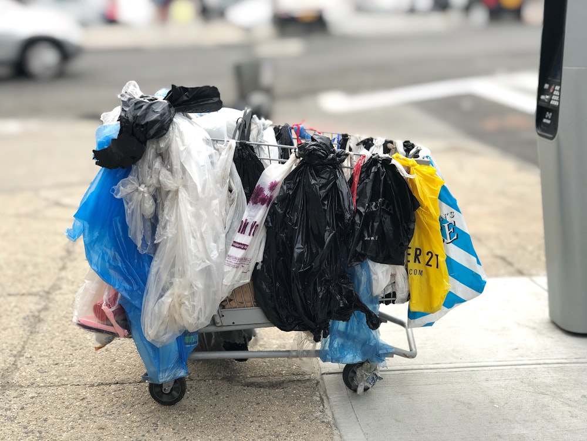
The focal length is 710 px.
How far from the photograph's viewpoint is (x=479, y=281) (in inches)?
132

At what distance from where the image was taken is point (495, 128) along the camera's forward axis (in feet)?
32.2

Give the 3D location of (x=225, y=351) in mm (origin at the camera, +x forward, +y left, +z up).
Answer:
(3484, 331, -640)

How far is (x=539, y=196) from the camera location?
6887 mm

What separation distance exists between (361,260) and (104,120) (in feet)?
4.51

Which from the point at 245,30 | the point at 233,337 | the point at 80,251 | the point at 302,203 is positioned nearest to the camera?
the point at 302,203

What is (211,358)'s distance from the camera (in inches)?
141

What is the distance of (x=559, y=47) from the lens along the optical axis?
3.90m

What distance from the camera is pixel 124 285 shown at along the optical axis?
319 cm

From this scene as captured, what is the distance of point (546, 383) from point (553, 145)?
1283mm

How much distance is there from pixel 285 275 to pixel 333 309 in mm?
266

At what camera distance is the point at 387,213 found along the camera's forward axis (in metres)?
3.25

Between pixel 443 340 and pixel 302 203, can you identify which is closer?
pixel 302 203

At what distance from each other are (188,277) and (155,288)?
18 centimetres

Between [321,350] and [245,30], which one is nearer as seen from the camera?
[321,350]

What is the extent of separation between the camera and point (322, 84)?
12.7m

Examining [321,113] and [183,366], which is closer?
[183,366]

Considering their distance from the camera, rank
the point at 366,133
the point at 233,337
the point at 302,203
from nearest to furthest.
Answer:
1. the point at 302,203
2. the point at 233,337
3. the point at 366,133

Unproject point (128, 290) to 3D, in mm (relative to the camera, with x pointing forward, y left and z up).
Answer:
(3195, 740, -311)

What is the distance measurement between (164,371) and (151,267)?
20.3 inches

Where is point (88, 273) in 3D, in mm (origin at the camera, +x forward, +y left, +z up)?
(3398, 977, -250)

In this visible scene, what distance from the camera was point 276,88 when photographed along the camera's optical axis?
12.3 m

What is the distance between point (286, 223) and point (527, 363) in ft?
5.37
